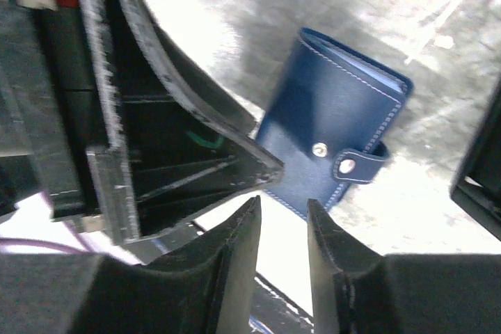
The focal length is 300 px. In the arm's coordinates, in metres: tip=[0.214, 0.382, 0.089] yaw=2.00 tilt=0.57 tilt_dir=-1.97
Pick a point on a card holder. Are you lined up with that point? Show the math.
Card holder: pixel (341, 95)
Spot straight below the gripper: (315, 165)
Offset right in the picture ≈ 0.012 m
Offset up in the picture ≈ 0.044 m
Picture right, in the arm's axes = (cos(yaw), sin(yaw)) = (cos(2.00), sin(2.00)) = (-0.416, 0.909)
Picture up, in the arm's axes = (-sin(yaw), cos(yaw)) = (-0.909, -0.416)
Move = offset right * picture right + offset up * picture up = 0.012 * (-0.416, 0.909) + 0.044 * (-0.909, -0.416) = (-0.045, -0.007) m
New position = tip + move = (0.214, 0.382) + (-0.045, -0.007) = (0.169, 0.375) m
Length of the move = sqrt((-0.045)^2 + (-0.007)^2) = 0.046 m
Lined up (within 0.02 m)? 0.046 >= 0.02, so no
